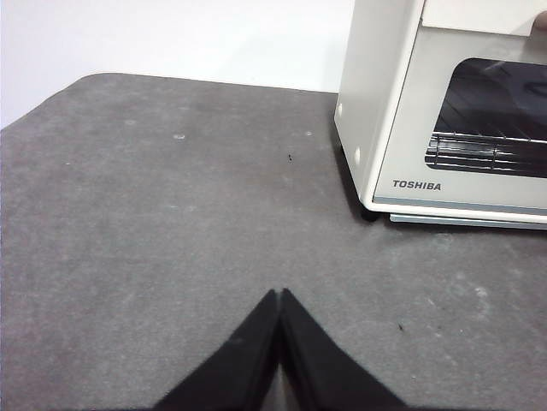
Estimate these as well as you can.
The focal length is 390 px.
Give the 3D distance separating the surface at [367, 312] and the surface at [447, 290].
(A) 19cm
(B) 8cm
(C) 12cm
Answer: (B)
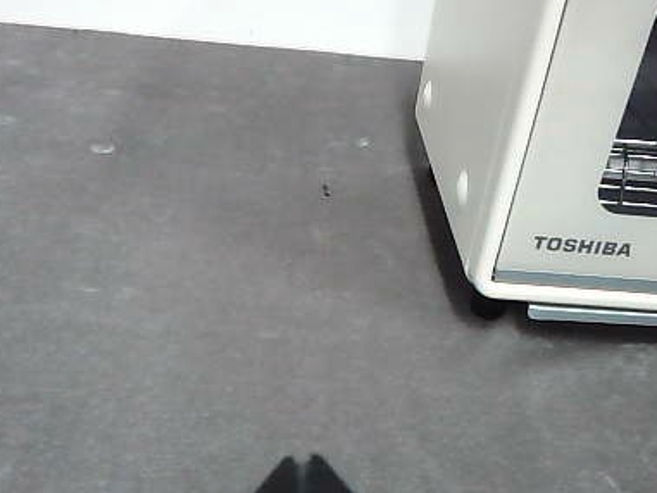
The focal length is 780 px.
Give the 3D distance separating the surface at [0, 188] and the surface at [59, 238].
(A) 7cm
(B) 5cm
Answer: (A)
